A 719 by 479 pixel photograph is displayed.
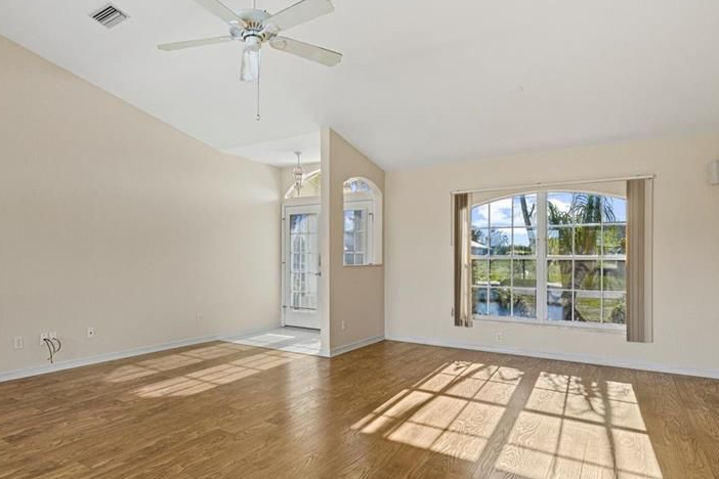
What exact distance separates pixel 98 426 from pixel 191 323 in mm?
3206

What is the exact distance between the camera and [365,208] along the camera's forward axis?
7.28 m

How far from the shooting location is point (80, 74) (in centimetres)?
496

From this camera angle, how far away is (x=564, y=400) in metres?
4.28

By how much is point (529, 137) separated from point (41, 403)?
5845mm

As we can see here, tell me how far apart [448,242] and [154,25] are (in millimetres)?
4496

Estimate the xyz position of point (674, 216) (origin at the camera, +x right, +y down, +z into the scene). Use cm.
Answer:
(337, -22, 556)

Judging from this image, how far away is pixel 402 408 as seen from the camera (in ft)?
12.7

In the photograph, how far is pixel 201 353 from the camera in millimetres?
5773

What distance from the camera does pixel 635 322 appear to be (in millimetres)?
5639

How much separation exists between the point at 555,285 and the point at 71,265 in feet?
19.1

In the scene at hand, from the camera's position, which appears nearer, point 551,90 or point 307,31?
point 307,31

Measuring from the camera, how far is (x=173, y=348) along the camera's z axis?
5964mm

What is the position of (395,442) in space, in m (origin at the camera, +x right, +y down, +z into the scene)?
(0.23, 1.39, 3.13)

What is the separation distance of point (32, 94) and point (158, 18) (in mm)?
1799

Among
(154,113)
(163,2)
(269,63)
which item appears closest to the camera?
(163,2)

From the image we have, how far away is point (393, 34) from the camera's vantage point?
4.13 m

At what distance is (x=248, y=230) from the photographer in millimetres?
7498

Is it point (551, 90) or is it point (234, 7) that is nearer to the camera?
point (234, 7)

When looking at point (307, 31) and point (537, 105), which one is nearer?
point (307, 31)

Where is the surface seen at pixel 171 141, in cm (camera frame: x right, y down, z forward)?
(-256, -131, 612)

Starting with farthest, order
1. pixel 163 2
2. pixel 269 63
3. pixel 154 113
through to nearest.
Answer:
pixel 154 113
pixel 269 63
pixel 163 2

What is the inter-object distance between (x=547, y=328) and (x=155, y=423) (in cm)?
483
